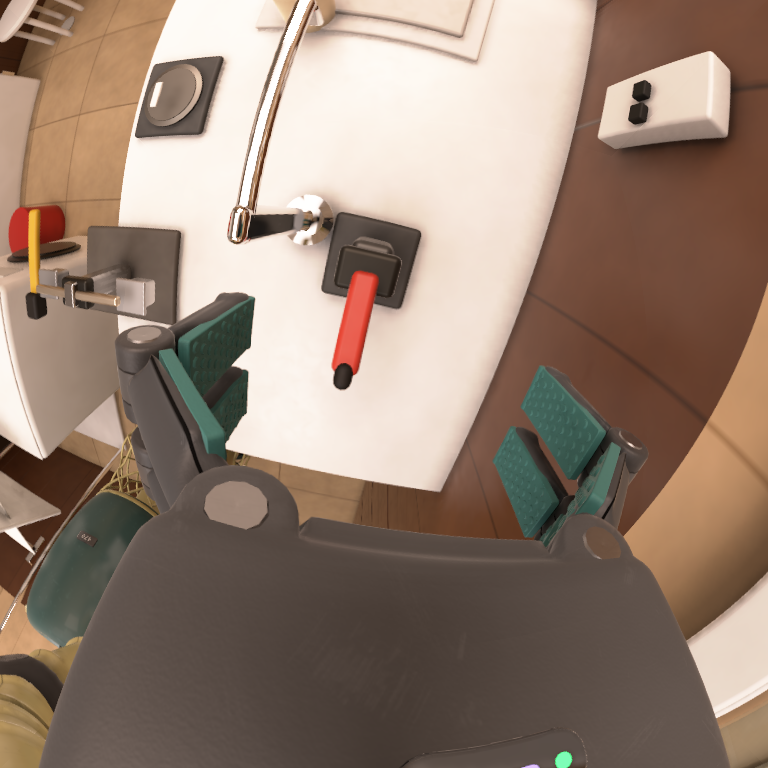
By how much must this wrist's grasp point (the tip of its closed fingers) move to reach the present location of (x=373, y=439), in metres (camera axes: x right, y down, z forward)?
(-0.021, 0.098, 0.472)

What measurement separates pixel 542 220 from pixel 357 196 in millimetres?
272

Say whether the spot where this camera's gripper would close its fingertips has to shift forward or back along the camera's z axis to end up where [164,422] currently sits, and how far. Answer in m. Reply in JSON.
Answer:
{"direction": "back", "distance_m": 0.078}

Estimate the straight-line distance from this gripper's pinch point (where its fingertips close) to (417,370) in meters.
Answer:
0.412

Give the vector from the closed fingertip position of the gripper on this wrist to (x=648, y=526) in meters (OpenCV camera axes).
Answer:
(0.198, 0.105, 0.054)

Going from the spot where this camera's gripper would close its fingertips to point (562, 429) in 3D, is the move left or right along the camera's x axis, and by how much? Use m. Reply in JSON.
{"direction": "right", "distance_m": 0.058}

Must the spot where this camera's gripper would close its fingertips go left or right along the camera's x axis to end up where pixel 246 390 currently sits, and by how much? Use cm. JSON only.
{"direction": "left", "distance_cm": 5.7}

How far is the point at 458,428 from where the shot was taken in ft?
1.940

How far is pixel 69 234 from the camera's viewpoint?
114.1 cm

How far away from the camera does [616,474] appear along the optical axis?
66mm

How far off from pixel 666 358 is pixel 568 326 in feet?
0.518

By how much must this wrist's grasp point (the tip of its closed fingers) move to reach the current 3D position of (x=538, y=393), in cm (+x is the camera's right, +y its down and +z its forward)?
(5.8, 0.1, -0.8)

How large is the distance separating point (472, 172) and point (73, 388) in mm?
1385

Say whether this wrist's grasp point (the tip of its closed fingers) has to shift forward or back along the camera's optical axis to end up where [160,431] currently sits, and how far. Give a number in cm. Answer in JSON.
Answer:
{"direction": "back", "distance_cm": 7.9}

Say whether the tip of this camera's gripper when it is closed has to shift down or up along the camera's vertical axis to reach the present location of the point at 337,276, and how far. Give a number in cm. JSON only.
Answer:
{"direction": "up", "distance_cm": 12.0}

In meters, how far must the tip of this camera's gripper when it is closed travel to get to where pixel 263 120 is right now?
0.200

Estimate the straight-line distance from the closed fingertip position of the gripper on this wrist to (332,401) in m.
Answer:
0.444

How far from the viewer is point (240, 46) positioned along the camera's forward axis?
0.284 metres

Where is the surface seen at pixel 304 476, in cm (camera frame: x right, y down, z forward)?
(-46.0, 53.6, 186.7)

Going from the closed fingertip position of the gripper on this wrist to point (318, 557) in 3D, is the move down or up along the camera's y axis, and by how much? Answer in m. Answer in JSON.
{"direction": "down", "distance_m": 0.016}
